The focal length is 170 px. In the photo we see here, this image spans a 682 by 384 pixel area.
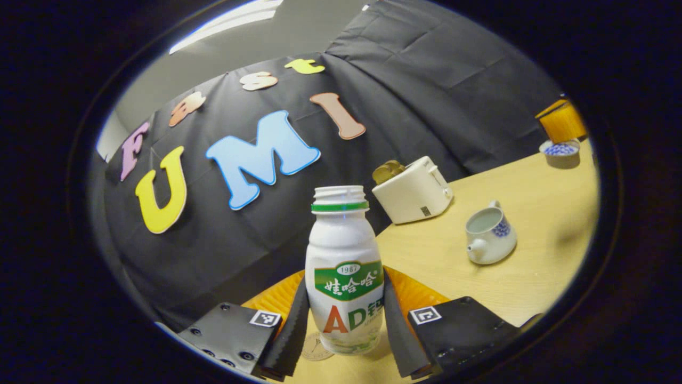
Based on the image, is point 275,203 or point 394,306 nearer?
point 394,306

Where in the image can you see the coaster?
[315,347]

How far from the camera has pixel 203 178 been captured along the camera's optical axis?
38.5 cm

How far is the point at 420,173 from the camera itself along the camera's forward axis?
0.321 meters

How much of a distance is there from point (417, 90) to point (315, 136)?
40.0cm

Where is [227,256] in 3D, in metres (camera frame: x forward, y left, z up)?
(0.375, 0.321, -0.198)

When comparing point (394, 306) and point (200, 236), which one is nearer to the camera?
point (394, 306)

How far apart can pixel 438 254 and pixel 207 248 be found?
55.8 centimetres

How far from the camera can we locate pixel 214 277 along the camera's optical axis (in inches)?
13.25

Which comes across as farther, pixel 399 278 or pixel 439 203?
pixel 439 203

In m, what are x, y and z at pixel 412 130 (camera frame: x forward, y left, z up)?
(0.453, -0.217, 0.225)

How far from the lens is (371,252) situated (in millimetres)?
104

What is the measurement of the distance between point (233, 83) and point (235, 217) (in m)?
0.568

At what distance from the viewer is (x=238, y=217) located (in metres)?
0.413

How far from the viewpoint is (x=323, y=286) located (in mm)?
97

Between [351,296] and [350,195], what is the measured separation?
74 mm

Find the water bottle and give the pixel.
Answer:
(344, 271)

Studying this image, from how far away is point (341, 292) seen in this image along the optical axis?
0.092 m

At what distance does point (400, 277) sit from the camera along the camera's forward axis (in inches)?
4.30
